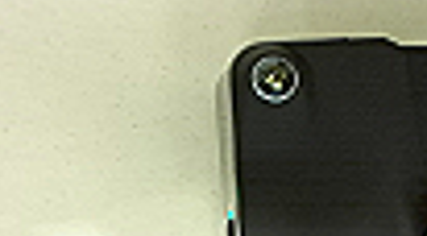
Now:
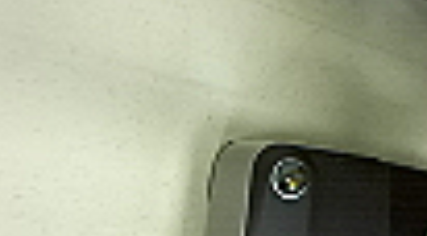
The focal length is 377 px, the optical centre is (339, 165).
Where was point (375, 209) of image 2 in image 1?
[389, 96]
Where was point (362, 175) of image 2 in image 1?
[366, 60]
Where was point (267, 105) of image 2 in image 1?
[276, 29]
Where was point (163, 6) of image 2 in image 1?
out of view
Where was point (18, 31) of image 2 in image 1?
[26, 15]
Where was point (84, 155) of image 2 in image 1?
[112, 119]
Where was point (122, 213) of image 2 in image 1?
[159, 167]
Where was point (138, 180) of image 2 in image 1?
[166, 132]
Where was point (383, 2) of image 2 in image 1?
out of view
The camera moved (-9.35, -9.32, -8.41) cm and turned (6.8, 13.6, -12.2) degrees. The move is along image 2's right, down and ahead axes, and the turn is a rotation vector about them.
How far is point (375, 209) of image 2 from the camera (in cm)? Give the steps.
In image 1: (389, 96)
Lens distortion: small
Without the rotation = (389, 96) rotated by (-6.8, -13.6, 12.2) degrees = (308, 144)
Parallax in x = 308 - 375 = -67 px
Pixels from centre = 308 - 339 = -31 px
Depth = (focal length · move right - pixels from centre · move ahead) / parallax = (377 · (-9.35) - (-31) · (-8.41)) / (-67) = (-3524.95 - 260.71) / (-67) = -3785.66 / (-67) = 56.5 cm
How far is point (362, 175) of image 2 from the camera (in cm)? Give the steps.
In image 1: (366, 60)
Lens distortion: small
Without the rotation = (366, 60) rotated by (-6.8, -13.6, 12.2) degrees = (294, 105)
Parallax in y = 105 - 175 = -70 px
Pixels from centre = 105 - 165 = -60 px
Depth = (focal length · move down - pixels from centre · move ahead) / parallax = (377 · (-9.32) - (-60) · (-8.41)) / (-70) = (-3513.64 - 504.6) / (-70) = -4018.24 / (-70) = 57.4 cm
